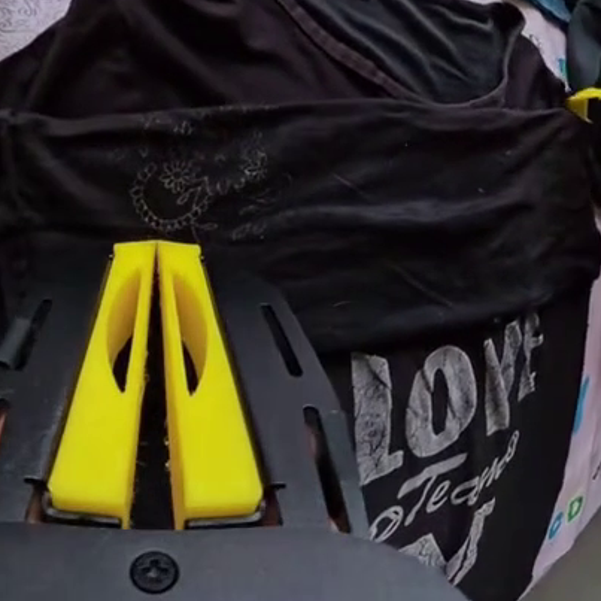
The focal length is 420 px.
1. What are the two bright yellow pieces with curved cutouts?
The gripper's fingers
2. what is the distance from camera to the spot at pixel (206, 401) minus the distance to the spot at pixel (11, 439)
Report lengths in cm. Tell me briefly.
The spot at pixel (206, 401) sits 2.1 cm further back.
3. What distance separates the black t-shirt @ (254, 184) from the camera (cm)? Tell me briefly.
Around 21.7 cm.
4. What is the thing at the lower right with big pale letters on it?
It is a piece of black clothing, likely a t-shirt, with a printed slogan.
5. Checking: how far is the spot at pixel (63, 600) from my camera right now (cm)? Tell me briefly.
Looks like 4.1 cm.
6. the depth at the spot at pixel (287, 146) (cm)? Tell me briefly.
Around 22.8 cm.
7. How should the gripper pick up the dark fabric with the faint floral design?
Pinch a fold or edge of the cloth and lift it slowly so it doesn't drag the fabric around it.
